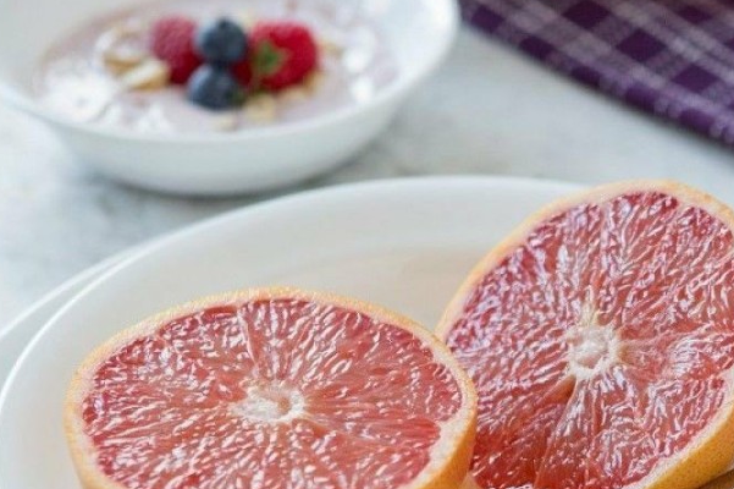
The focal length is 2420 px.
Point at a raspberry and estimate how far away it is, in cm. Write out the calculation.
Position in the image: (280, 54)
Opposite edges: (248, 82), (310, 31)
Size in pixels = √((310 − 248)² + (82 − 31)²) = 80 px
True size ≈ 2.6 cm
Distance from the camera = focal length × true size / size in pixels = 2420 × 2.6 / 80 = 78.7 cm
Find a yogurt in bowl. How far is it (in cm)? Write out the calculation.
Position in the image: (161, 99)
Opposite edges: (33, 84), (392, 55)
Size in pixels = √((392 − 33)² + (84 − 55)²) = 360 px
True size ≈ 11.6 cm
Distance from the camera = focal length × true size / size in pixels = 2420 × 11.6 / 360 = 78.0 cm
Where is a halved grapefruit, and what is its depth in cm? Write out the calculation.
Position in the image: (270, 446)
Opposite edges: (72, 450), (472, 443)
Size in pixels = √((472 − 72)² + (450 − 443)²) = 400 px
True size ≈ 9.0 cm
Distance from the camera = focal length × true size / size in pixels = 2420 × 9.0 / 400 = 54.5 cm
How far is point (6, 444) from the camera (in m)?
0.552
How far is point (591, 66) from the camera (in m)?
0.808
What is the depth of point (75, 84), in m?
0.771
